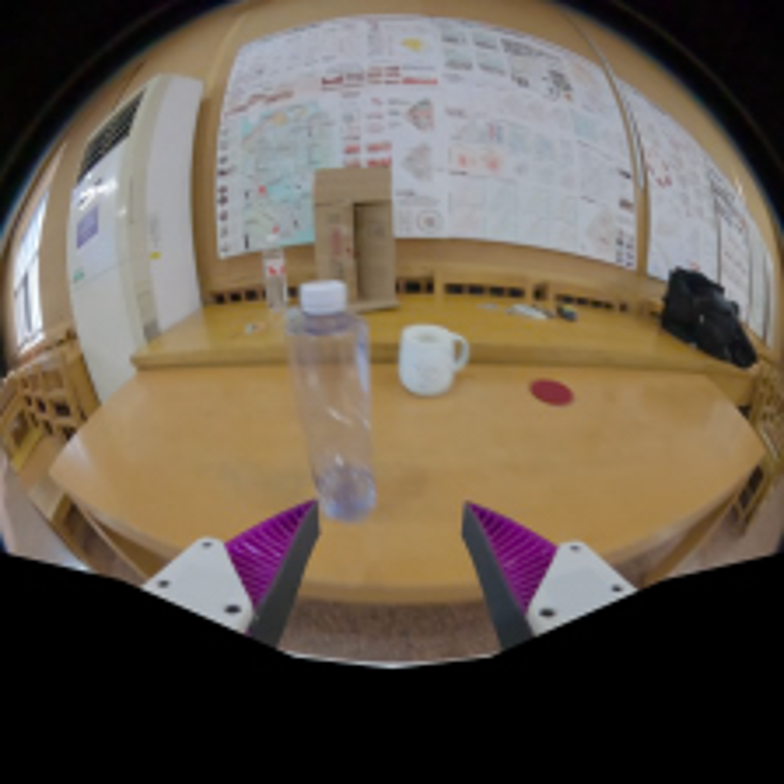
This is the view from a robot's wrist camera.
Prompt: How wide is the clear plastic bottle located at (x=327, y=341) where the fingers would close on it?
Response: 6 cm

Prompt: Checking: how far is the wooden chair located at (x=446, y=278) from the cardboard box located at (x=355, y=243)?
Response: 34 cm

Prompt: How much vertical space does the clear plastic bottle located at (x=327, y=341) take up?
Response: 23 cm

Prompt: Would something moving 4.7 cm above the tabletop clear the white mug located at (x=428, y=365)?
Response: No

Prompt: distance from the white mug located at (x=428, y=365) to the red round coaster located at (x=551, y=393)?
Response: 25 cm

